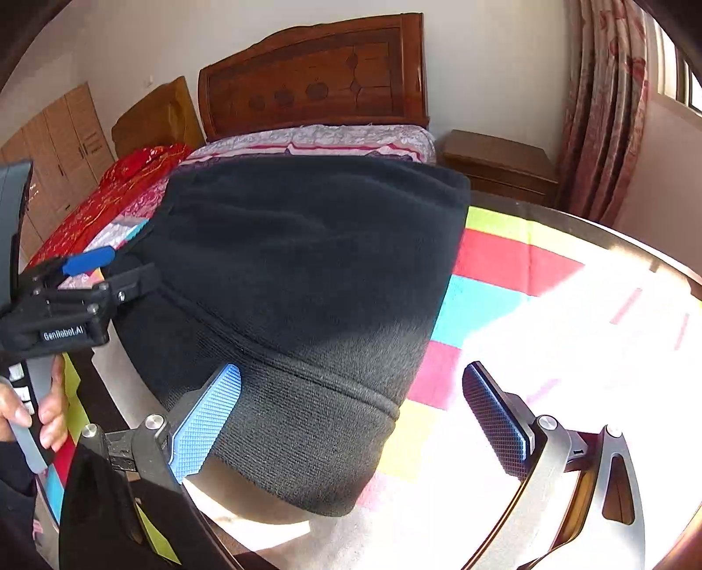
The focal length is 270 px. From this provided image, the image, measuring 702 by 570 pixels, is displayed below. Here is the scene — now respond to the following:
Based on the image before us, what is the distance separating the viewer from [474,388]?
0.095 metres

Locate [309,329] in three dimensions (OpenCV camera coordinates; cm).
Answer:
(-1.8, 1.6, 11.4)

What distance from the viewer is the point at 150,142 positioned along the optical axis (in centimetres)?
166.6

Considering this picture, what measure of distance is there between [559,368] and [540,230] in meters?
0.144

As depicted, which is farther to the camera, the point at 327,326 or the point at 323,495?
the point at 327,326

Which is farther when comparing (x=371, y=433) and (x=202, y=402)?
(x=371, y=433)

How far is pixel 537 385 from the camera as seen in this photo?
130 millimetres

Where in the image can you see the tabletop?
[601,237]

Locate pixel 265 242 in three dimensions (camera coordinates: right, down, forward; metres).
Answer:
(-0.054, -0.031, 0.161)

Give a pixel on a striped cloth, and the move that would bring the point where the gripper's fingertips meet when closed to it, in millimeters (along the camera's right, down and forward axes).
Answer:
[504, 262], offset (121, -60, 64)

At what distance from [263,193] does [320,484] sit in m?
0.207

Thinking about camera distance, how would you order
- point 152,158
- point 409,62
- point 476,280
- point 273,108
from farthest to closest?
1. point 152,158
2. point 273,108
3. point 409,62
4. point 476,280

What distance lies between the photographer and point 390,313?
126mm

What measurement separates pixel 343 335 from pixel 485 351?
0.315 feet

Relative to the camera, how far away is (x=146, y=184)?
130.6 cm

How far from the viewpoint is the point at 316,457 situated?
8.6 centimetres

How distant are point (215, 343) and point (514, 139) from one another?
4.665 feet

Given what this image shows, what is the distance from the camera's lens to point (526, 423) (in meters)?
0.063

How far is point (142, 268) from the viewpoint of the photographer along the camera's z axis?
0.450ft
